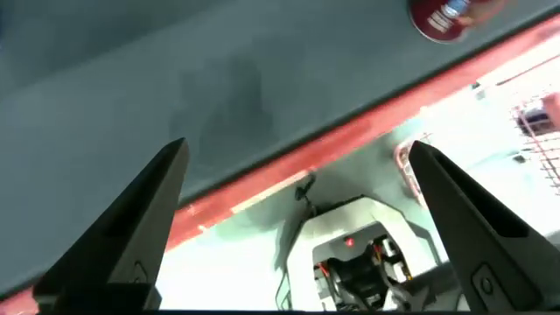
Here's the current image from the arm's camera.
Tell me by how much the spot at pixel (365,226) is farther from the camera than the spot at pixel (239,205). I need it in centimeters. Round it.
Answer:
73 centimetres
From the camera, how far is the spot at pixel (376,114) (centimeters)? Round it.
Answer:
25 centimetres
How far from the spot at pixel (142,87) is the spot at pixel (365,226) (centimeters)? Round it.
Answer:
88 centimetres
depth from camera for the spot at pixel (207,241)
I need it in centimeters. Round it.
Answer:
108 centimetres
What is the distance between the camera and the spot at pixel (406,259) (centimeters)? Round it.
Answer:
100 centimetres
